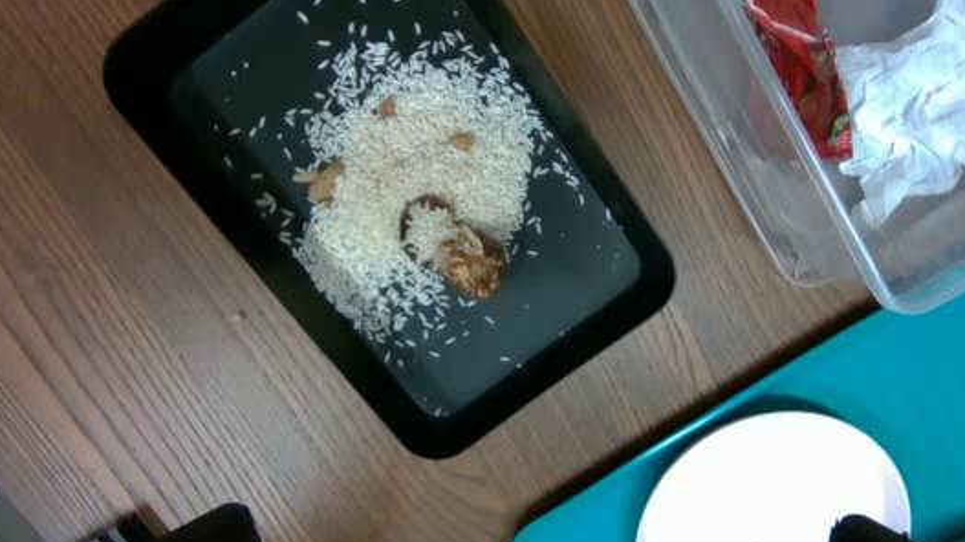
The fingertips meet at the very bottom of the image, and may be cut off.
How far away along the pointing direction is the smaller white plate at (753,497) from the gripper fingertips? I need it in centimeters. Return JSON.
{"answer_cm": 24.1}
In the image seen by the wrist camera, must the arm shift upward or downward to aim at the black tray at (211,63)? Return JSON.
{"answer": "up"}
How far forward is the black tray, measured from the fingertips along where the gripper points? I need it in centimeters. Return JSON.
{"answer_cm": 28.0}
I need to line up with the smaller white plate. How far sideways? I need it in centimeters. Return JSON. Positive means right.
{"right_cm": 14.0}
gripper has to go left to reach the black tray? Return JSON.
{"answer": true}
